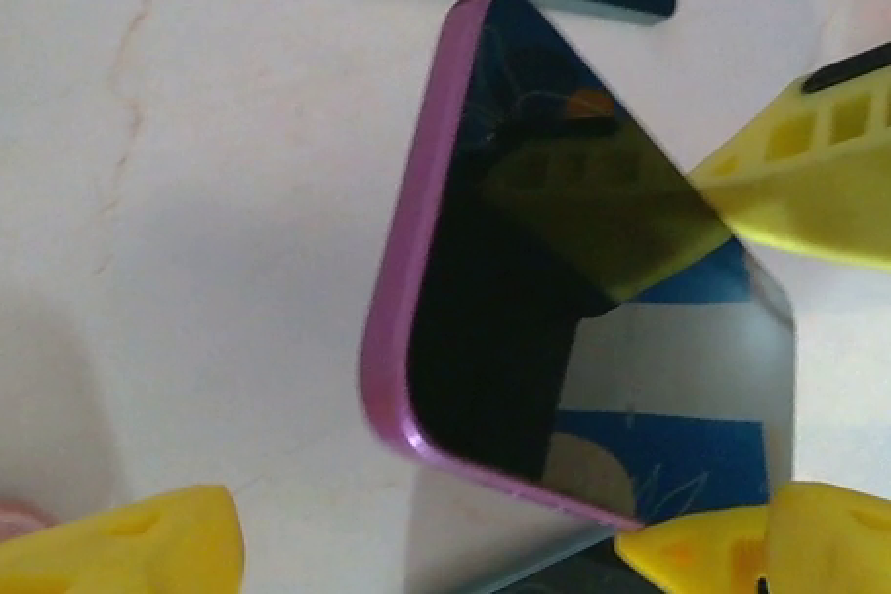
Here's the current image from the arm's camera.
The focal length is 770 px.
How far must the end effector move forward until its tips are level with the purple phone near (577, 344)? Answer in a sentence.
The remaining forward travel before the fingers are even with the purple phone near (577, 344) is 3.0 cm.
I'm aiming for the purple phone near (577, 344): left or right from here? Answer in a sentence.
From the hand's current position, the purple phone near (577, 344) is to the right.
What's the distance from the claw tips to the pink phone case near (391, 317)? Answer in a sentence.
Right now, the pink phone case near (391, 317) is 2.9 cm from the gripper tips.
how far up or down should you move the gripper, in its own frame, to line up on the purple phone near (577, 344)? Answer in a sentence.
In the gripper's frame, the purple phone near (577, 344)'s up/down displacement from the approach line is 0.6 cm up.
